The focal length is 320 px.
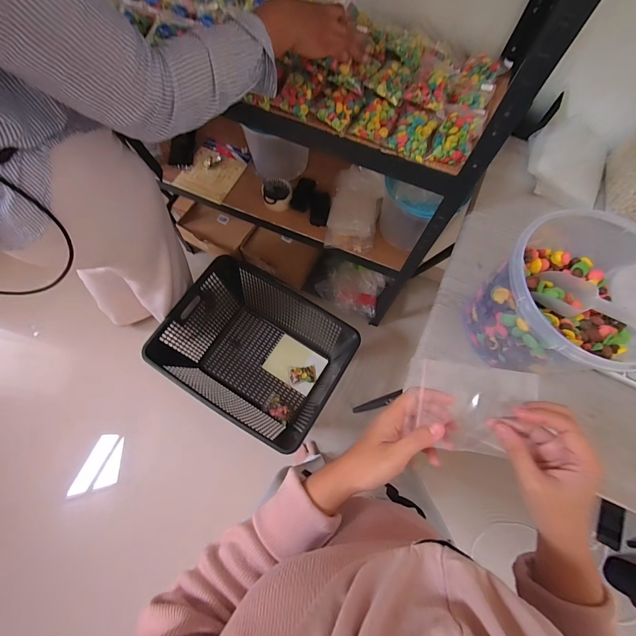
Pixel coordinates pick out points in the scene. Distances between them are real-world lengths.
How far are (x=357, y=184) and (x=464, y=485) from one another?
817mm

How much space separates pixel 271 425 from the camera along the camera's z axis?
1.18 m

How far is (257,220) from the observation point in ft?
3.23

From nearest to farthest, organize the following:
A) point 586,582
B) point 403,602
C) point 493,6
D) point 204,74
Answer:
point 403,602, point 586,582, point 204,74, point 493,6

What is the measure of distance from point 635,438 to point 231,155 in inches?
46.15

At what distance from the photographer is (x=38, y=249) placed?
1.634 feet

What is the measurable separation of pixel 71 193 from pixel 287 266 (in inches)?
32.02

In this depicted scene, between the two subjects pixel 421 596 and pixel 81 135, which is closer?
pixel 421 596

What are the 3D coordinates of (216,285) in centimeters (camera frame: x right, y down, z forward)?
(-36.8, -11.8, 115.9)

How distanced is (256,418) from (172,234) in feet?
2.31

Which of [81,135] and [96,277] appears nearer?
[81,135]

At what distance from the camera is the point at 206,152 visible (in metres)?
1.02

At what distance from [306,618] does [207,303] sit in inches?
43.24

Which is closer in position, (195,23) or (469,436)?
(469,436)

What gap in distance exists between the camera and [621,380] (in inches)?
20.66

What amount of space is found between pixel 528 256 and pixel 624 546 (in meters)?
1.38

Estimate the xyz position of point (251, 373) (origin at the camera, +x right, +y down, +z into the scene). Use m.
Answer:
(-0.272, 0.228, 1.299)

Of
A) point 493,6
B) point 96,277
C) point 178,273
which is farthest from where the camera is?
point 96,277

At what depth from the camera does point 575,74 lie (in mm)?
627

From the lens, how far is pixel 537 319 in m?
0.37

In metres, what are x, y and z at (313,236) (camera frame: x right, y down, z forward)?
(-0.015, -0.240, 0.944)

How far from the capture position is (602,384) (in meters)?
0.52

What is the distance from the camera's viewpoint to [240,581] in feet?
0.89
